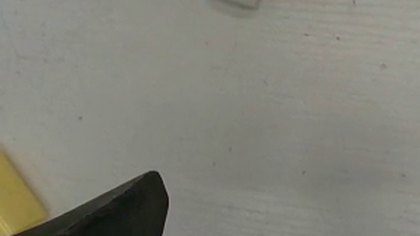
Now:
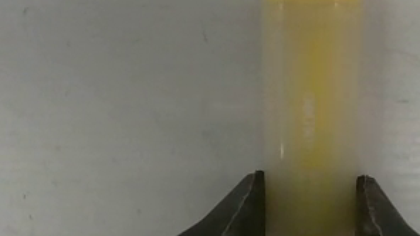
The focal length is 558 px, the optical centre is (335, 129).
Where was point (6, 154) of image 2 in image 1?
out of view
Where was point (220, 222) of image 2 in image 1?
on the gripper
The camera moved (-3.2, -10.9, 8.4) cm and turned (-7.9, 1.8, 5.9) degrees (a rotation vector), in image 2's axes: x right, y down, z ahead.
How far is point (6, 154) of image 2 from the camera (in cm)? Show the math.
Match in image 1: out of view, so can't triangulate
Depth ~ 14.8 cm
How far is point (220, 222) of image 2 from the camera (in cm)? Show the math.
Match in image 1: it moves with the camera, so can't triangulate
Depth ~ 10.7 cm
